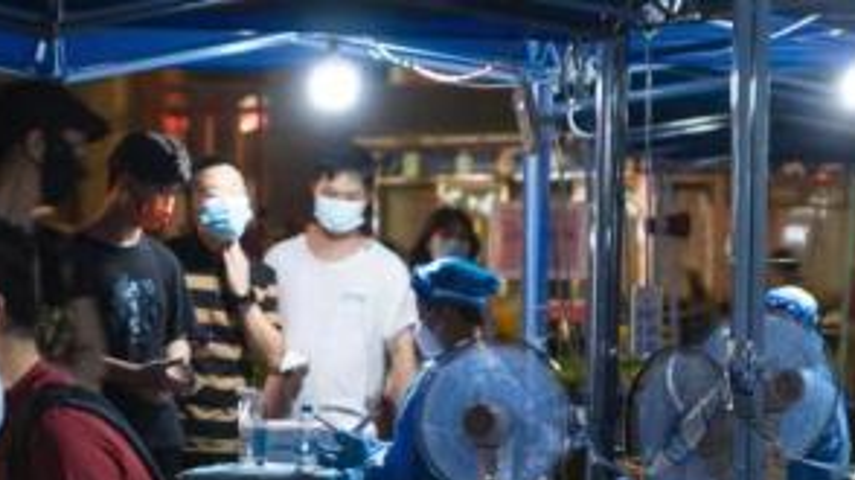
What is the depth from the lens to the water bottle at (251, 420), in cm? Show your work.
Opposite edges: (249, 387), (250, 463)
Physical size parallel to the image plane ≈ 26.2 cm
Apparent size = √((250 - 249)² + (463 - 387)²) = 76 px
Focal length ≈ 3470 px
Distance = focal length × physical size / apparent size = 3470 × 26.2 / 76 = 1196.2 cm
